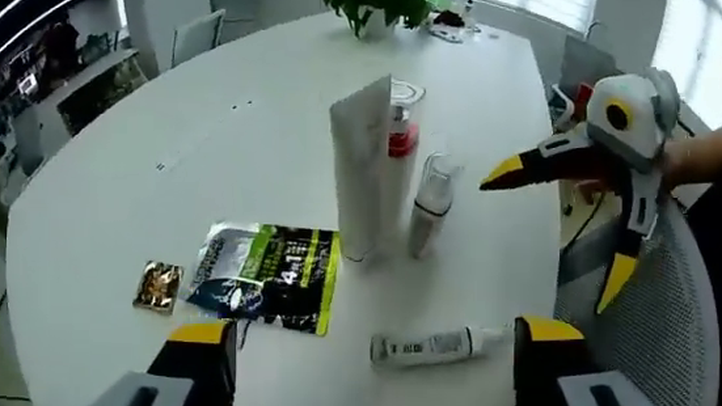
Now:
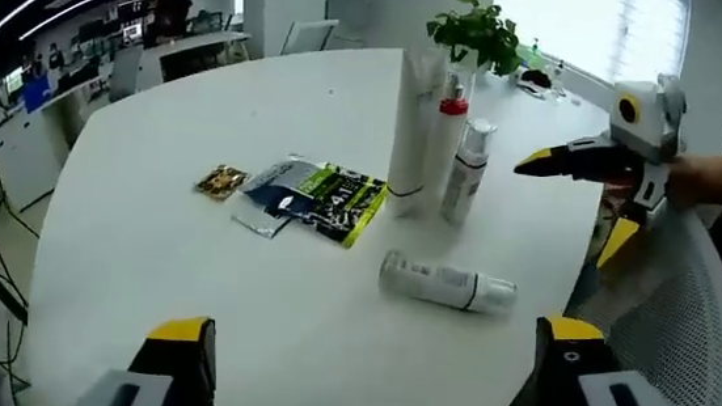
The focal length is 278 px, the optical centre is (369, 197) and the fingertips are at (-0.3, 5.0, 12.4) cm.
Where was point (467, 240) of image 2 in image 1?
[442, 280]
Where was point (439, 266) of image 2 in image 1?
[429, 335]
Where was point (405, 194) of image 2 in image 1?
[365, 255]
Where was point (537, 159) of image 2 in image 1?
[507, 172]
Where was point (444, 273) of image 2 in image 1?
[437, 342]
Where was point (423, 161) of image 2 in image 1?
[379, 212]
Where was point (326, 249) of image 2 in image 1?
[301, 344]
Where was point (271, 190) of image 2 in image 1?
[215, 288]
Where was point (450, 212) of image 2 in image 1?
[418, 253]
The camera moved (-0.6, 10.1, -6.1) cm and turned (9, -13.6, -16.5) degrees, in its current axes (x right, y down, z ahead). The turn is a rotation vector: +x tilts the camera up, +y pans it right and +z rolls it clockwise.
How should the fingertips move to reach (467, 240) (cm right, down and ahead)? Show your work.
In image 1: (442, 280)
Lens distortion: small
Without the rotation = (442, 280) rotated by (-9, 13.6, 16.5) degrees = (487, 371)
Disparity in y = 371 − 240 = 131 px
Pixels from centre = 371 − 197 = 174 px
Depth = (focal length × move down − pixels from centre × move ahead) / disparity = (278 × 10.1 − 174 × (-6.1)) / 131 = (2807.8 − (-1061.4)) / 131 = 3869.2 / 131 = 29.5 cm
Right of the camera ≈ 10.9 cm
Down from the camera ≈ 4.8 cm
Offset = (right, down, depth) − fingertips = (10.9, 4.8, 29.5) − (-0.3, 5.0, 12.4) = (11.2, -0.2, 17.1) cm
Between the fingers? no
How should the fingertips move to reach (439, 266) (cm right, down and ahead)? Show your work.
In image 1: (429, 335)
Lens distortion: too large to triangulate
Depth ≈ 23.2 cm
Right of the camera ≈ 6.1 cm
Down from the camera ≈ 6.0 cm
Offset = (right, down, depth) − fingertips = (6.1, 6.0, 23.2) − (-0.3, 5.0, 12.4) = (6.4, 1.0, 10.8) cm
Between the fingers? no
